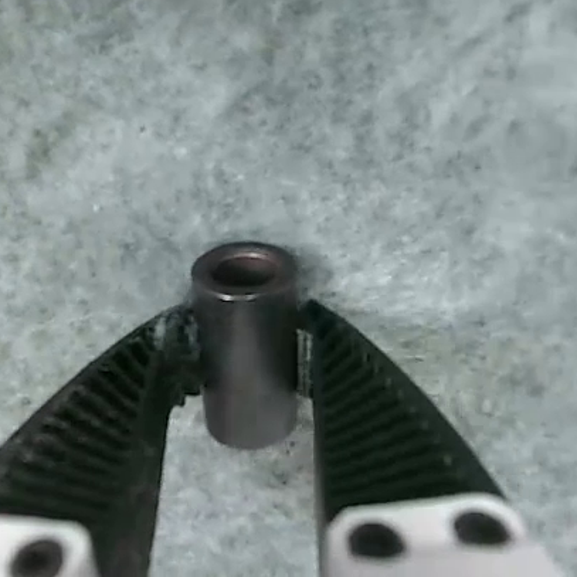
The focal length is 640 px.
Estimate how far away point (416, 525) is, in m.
0.07
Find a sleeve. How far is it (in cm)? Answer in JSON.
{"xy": [245, 350], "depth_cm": 10.6}
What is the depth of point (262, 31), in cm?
9.5
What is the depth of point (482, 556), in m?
0.07
